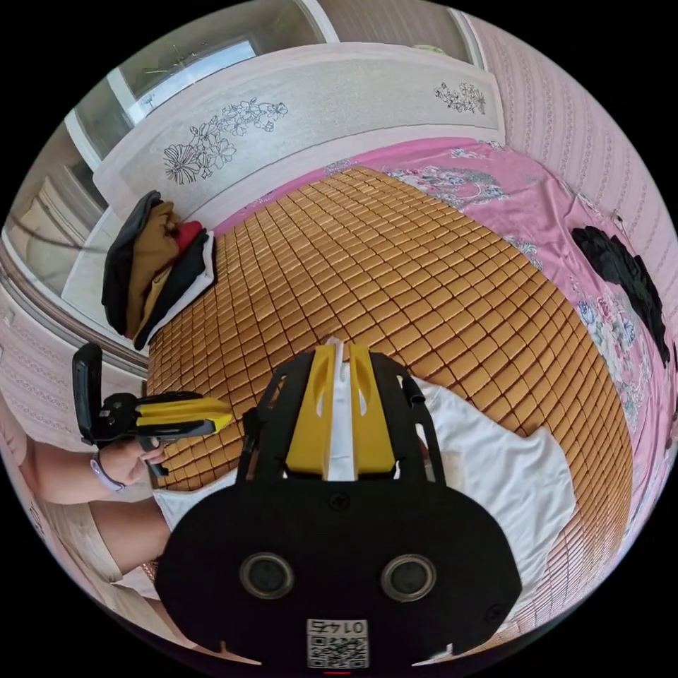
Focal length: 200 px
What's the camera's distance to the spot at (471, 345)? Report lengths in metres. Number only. 0.237
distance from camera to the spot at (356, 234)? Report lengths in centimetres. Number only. 38.2
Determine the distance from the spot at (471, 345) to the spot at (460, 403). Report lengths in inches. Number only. 3.4
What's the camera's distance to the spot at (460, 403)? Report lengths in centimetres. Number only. 20.2
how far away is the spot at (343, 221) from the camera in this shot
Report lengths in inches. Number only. 16.3
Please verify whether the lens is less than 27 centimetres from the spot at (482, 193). nope
